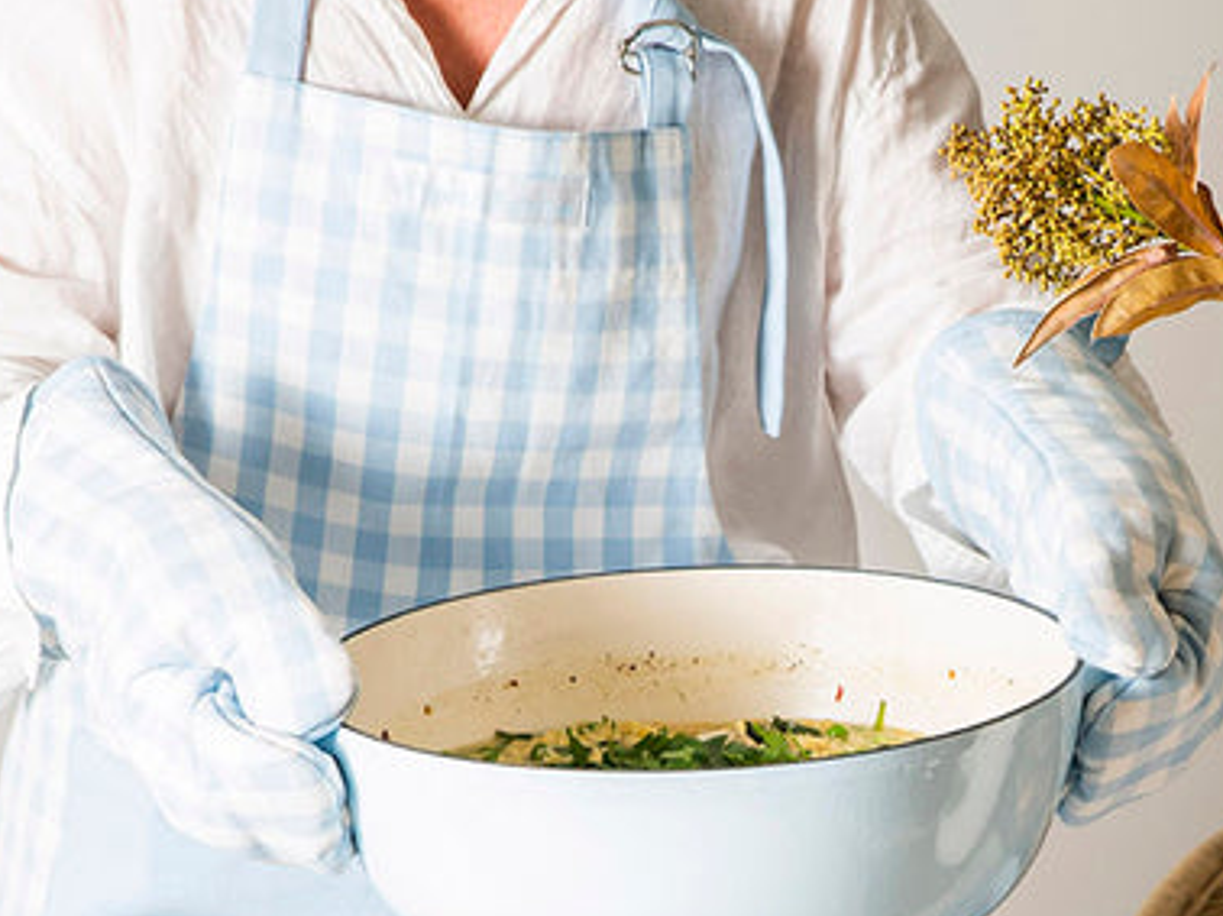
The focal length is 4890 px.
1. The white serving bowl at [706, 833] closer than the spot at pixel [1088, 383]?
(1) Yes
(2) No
1
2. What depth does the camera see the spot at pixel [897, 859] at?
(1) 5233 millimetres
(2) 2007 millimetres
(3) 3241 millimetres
2
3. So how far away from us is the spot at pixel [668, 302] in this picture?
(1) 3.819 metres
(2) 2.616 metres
2
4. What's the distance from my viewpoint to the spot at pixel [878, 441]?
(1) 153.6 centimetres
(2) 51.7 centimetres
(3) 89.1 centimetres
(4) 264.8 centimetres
4
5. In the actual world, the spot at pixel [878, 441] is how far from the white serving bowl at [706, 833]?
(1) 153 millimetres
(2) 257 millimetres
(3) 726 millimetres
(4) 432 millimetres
3
